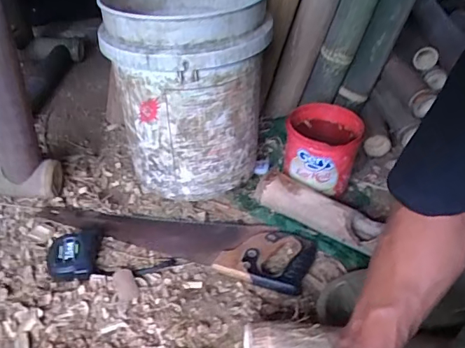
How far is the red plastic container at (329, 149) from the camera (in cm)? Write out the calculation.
Endpoints: (328, 103), (328, 195)
Actual span ~ 18.6 cm
Span in the image = 195 - 103 = 92 px
Focal length ~ 450 px
Distance from the camera = focal length * actual span / span in the image = 450 * 18.6 / 92 = 91.0 cm
